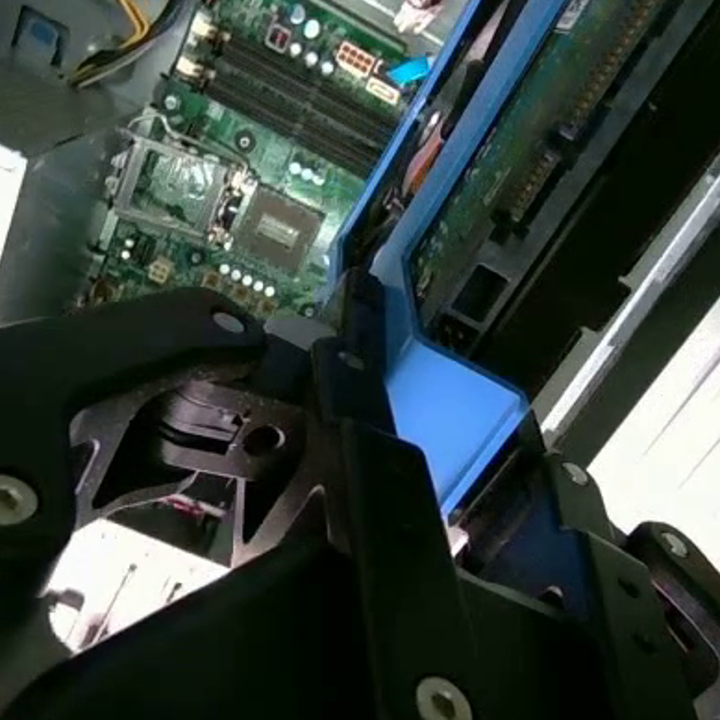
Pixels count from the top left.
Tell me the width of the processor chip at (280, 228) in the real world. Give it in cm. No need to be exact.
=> 4 centimeters.
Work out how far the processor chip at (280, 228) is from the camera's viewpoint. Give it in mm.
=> 428 millimeters.
